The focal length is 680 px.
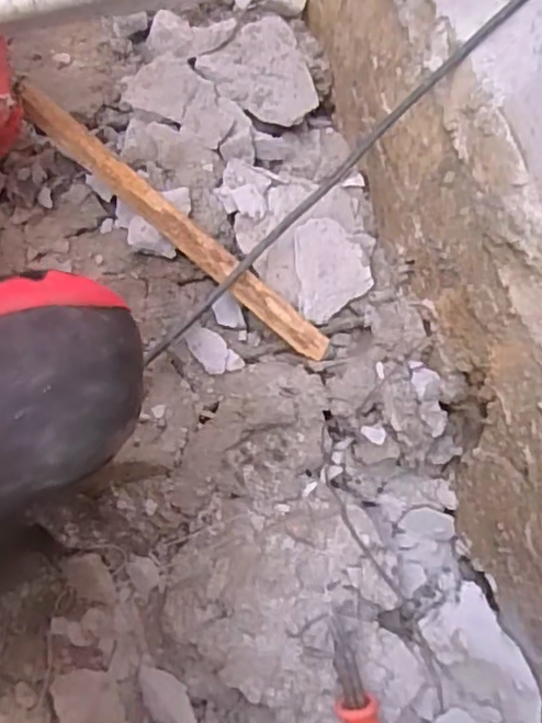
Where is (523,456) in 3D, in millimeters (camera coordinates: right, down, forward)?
(194, 69, 577)

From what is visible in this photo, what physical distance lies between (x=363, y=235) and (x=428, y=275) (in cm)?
10.3

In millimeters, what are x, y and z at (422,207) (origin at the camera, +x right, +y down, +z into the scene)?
(147, -152, 666)

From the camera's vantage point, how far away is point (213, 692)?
63.4 cm

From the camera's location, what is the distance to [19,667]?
25.83 inches

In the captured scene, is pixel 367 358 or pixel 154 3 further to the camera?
pixel 367 358

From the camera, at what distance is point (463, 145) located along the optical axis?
58.3cm

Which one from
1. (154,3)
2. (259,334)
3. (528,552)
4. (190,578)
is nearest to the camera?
(154,3)

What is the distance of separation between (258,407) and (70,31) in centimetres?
52.9

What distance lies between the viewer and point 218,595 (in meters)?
0.635

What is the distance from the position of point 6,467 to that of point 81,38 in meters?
0.623

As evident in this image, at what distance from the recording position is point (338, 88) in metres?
0.833

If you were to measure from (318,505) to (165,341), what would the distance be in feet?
0.686

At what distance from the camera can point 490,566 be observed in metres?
0.664

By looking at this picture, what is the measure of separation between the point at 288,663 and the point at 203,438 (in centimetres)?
19.6

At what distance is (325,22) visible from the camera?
838 mm

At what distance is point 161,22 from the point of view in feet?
2.592

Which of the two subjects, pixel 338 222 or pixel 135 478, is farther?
pixel 338 222

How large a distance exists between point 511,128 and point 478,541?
0.367m

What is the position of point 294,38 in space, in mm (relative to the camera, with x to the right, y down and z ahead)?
(30, -389, 775)

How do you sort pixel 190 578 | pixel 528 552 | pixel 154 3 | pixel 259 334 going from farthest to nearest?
pixel 259 334 > pixel 190 578 > pixel 528 552 > pixel 154 3

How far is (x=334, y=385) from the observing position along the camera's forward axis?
2.149 ft
